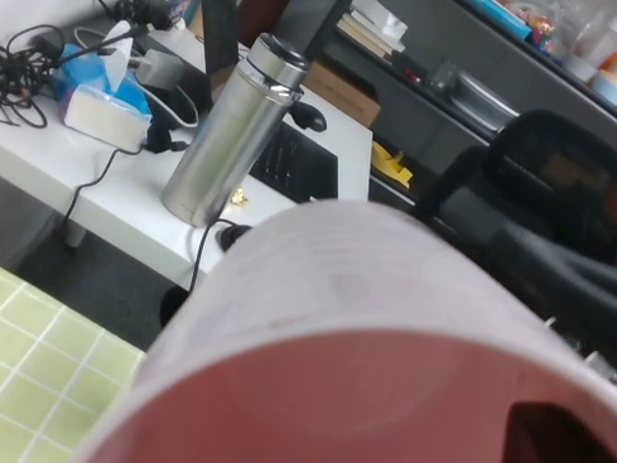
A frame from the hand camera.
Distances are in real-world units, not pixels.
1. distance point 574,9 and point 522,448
About 235.6 centimetres, straight-line.
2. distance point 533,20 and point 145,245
About 184.7 centimetres, straight-line.
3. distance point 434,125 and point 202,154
About 156.5 centimetres, straight-line.
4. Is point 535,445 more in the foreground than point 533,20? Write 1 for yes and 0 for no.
1
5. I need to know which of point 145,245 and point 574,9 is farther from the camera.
Point 574,9 is farther.
